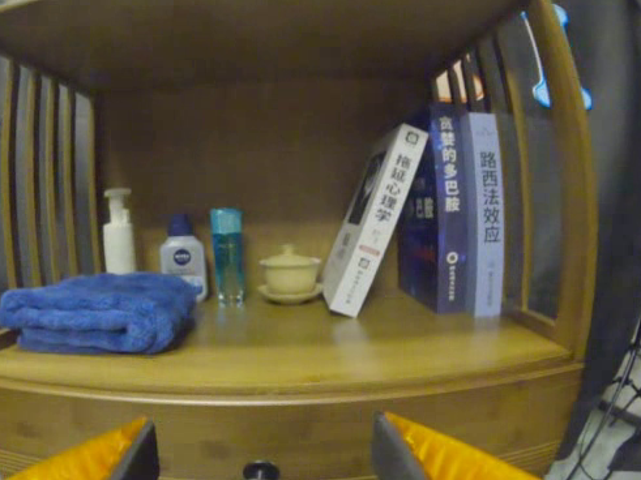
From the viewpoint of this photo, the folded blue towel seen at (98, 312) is 33.2 centimeters away.
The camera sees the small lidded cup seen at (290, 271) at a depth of 52.9 centimeters.
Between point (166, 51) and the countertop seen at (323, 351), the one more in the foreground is the countertop seen at (323, 351).
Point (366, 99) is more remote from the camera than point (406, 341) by 24.9 centimeters.
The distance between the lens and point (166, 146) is 61.2 centimeters.
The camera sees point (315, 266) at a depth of 54.6 centimeters.
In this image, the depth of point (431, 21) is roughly 40.0 centimeters.
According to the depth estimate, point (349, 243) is 52.1 centimeters from the camera.
